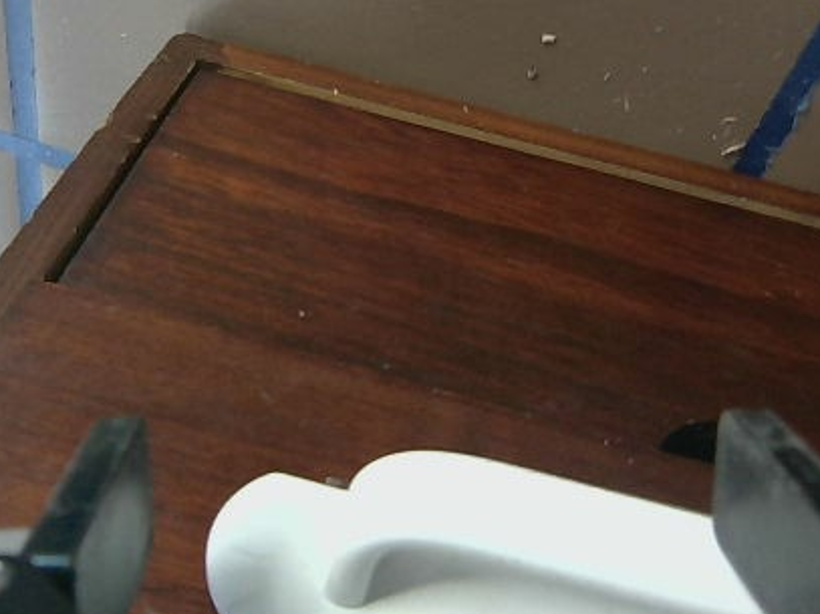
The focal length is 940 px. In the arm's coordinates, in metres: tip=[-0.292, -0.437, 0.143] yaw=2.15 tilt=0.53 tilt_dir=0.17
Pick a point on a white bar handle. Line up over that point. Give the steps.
White bar handle: at (508, 558)
Where the gripper would land: (526, 6)
Error right in the image ≈ 0.016 m
Error up in the image ≈ -0.018 m
Image right, in the arm's axes = (cos(yaw), sin(yaw)) = (cos(2.15), sin(2.15)) = (-0.547, 0.837)
Image up, in the arm's axes = (-sin(yaw), cos(yaw)) = (-0.837, -0.547)
Move = error right * image right + error up * image up = 0.016 * (-0.547, 0.837) + (-0.018) * (-0.837, -0.547) = (0.006, 0.023) m
Target = tip + move = (-0.292, -0.437) + (0.006, 0.023) = (-0.286, -0.414) m
Distance to move = sqrt(0.006^2 + 0.023^2) = 0.024 m
Lined up before the move (within 0.02 m)? 0.024 >= 0.02, so no
